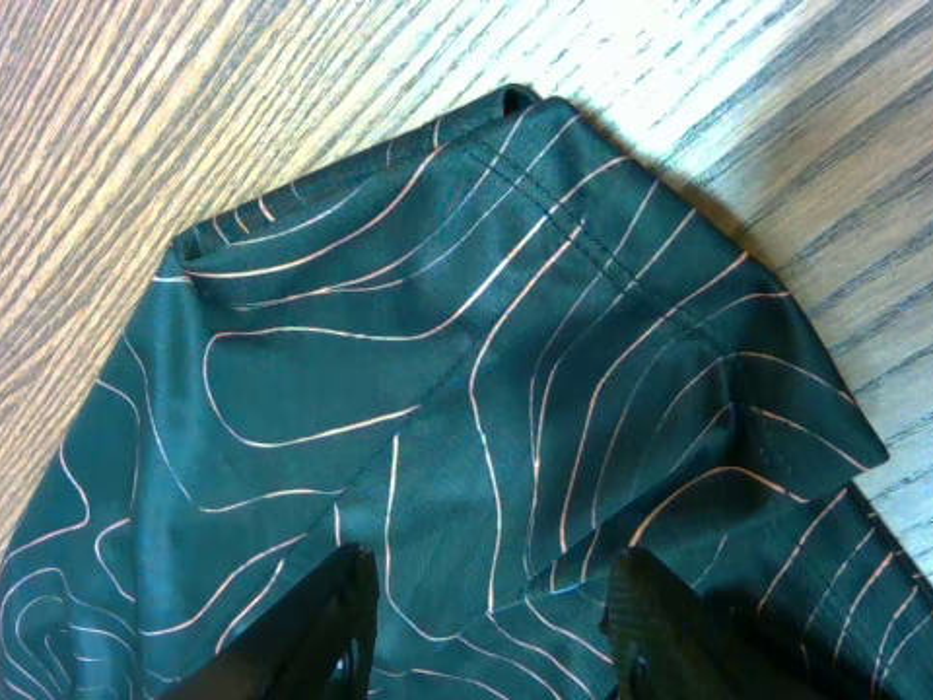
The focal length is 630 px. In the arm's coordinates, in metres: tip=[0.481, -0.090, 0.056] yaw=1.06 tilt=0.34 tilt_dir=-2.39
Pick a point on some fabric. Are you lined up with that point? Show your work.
Fabric: at (463, 366)
Spot straight below the gripper: (569, 422)
Error right in the image ≈ -0.026 m
Error up in the image ≈ 0.010 m
Image right, in the arm's axes = (cos(yaw), sin(yaw)) = (cos(1.06), sin(1.06)) = (0.489, 0.872)
Image up, in the arm's axes = (-sin(yaw), cos(yaw)) = (-0.872, 0.489)
Move = error right × image right + error up × image up = -0.026 × (0.489, 0.872) + 0.010 × (-0.872, 0.489) = (-0.021, -0.018) m
New position = tip + move = (0.481, -0.090) + (-0.021, -0.018) = (0.460, -0.108) m
Length of the move = √((-0.021)² + (-0.018)²) = 0.028 m
Lined up (within 0.02 m)? 0.028 ≥ 0.02, so no
